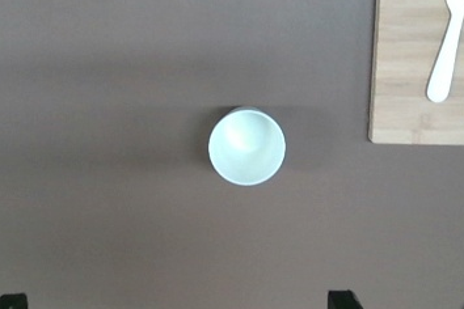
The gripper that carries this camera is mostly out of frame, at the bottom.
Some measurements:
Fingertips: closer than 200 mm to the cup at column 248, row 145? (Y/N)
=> N.
